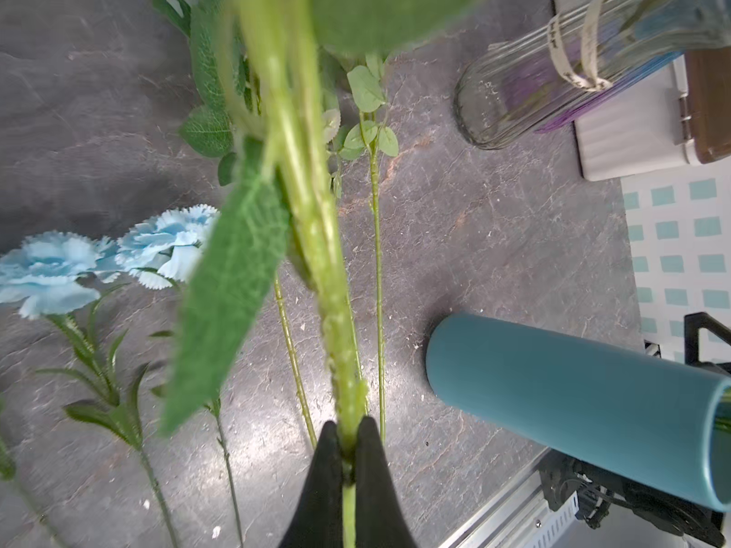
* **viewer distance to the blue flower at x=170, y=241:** 186 mm
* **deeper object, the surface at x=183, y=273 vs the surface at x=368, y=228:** the surface at x=368, y=228
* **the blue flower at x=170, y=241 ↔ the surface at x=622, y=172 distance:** 612 mm
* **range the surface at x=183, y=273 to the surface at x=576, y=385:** 285 mm
